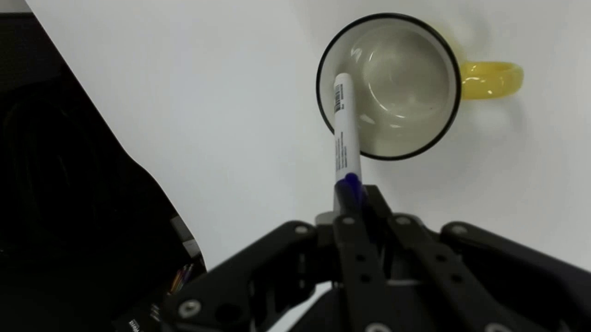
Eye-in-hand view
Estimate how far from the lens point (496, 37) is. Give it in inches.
Roughly 10.0 in.

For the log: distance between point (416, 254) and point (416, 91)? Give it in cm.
Roughly 19.6 cm.

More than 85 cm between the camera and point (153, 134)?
No.

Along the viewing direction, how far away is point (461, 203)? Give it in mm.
Roughly 317 mm.

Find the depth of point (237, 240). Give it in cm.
Roughly 51.2 cm.

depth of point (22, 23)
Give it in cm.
Roughly 58.5 cm.

